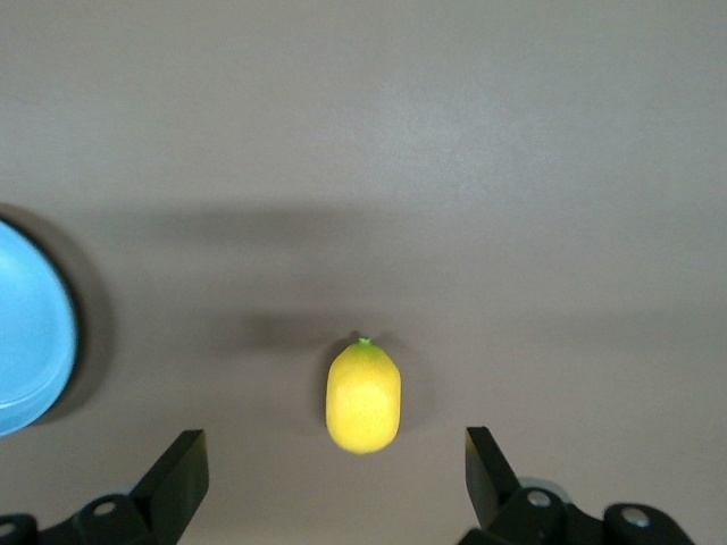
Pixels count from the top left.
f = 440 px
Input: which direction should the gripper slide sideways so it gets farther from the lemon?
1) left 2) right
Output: 1
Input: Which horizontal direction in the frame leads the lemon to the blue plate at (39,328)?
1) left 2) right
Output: 1
